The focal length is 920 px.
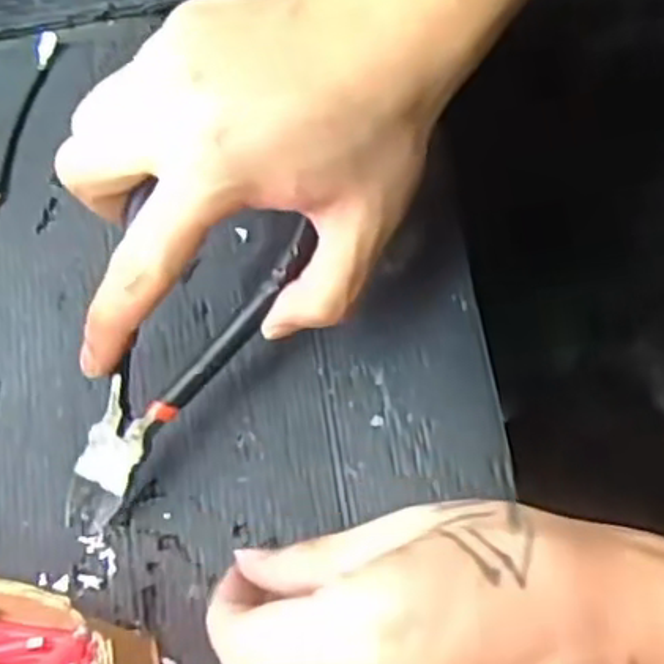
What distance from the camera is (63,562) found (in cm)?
35.1

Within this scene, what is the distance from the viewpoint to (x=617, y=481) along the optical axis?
0.51 metres

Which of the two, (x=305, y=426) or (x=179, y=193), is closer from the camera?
(x=179, y=193)

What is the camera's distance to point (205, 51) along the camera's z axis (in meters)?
0.30

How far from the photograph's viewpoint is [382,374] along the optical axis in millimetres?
363

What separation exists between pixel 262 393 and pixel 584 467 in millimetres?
262

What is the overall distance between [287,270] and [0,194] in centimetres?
15.1

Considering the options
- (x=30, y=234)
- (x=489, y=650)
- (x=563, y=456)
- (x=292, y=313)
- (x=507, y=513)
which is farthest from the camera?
(x=563, y=456)

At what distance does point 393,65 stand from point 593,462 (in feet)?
1.09

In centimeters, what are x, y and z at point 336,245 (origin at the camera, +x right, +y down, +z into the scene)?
(0.2, -2.9, 30.4)

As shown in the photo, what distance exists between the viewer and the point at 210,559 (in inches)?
13.58

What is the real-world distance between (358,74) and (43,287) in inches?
6.92

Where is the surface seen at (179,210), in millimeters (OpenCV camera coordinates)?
(-48, -38, 291)

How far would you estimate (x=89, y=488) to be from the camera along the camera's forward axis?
340 millimetres

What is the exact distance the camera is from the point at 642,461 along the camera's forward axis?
48.8 centimetres

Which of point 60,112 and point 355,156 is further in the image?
point 60,112

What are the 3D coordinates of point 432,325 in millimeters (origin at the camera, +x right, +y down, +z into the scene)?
(41, -3, 368)

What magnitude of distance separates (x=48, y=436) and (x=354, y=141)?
0.567ft

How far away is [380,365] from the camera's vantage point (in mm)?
364

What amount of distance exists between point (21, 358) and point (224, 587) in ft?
0.45

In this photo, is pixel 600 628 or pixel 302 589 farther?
pixel 302 589

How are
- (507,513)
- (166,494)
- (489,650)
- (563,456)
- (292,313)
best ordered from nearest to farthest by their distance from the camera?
(489,650), (507,513), (292,313), (166,494), (563,456)

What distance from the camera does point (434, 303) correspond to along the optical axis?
1.220 ft
